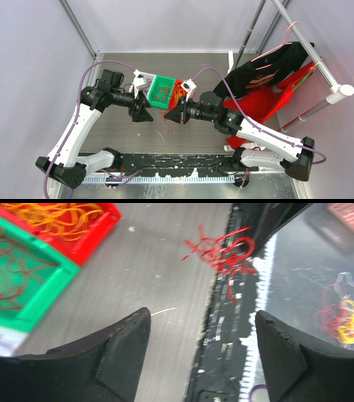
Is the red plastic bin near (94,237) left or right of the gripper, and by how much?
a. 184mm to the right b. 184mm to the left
b. 184mm to the left
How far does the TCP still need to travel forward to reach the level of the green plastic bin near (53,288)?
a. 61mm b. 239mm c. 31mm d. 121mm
d. 121mm
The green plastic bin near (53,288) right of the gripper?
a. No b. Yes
a. No
